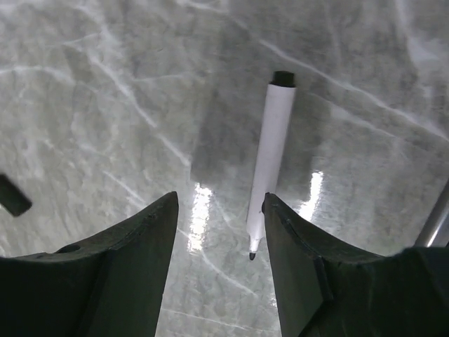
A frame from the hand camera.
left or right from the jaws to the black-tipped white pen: right
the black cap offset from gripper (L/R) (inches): 5.8 left
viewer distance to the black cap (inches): 7.6
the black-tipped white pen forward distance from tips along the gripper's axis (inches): 0.6
